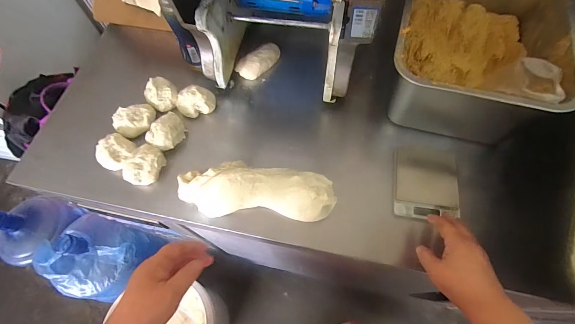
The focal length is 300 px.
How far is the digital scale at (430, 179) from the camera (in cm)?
50.4
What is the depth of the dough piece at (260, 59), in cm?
63.8
